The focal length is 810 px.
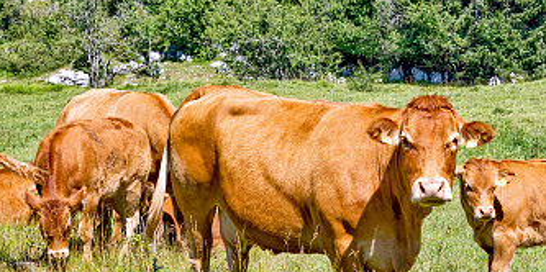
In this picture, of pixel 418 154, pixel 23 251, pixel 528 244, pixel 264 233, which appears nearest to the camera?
pixel 418 154

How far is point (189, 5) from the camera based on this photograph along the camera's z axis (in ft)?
168

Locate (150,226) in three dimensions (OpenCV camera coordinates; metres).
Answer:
(-1.28, 0.94, 8.77)

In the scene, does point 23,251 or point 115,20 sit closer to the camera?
point 23,251

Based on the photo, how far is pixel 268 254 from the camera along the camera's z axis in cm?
1002

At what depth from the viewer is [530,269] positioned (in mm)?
9555

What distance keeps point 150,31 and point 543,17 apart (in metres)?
23.8

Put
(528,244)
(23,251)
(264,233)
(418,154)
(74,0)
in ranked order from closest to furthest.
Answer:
1. (418,154)
2. (264,233)
3. (528,244)
4. (23,251)
5. (74,0)

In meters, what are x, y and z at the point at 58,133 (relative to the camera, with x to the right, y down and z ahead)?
(-2.31, -0.04, 9.01)

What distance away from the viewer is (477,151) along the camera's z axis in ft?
60.0

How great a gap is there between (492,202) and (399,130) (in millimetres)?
2579

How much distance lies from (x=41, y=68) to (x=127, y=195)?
40560mm

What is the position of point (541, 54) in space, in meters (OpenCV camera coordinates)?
(15.83, -4.74, 46.31)

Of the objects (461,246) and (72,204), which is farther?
(461,246)

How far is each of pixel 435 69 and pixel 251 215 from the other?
44.1 metres

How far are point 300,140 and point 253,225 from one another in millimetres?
824

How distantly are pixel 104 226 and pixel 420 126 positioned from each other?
242 inches

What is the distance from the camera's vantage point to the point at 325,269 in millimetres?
9617

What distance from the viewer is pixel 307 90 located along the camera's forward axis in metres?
33.5

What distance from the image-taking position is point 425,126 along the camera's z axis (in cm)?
552

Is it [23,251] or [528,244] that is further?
[23,251]

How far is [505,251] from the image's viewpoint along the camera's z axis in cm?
806

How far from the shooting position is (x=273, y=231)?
6.68 metres
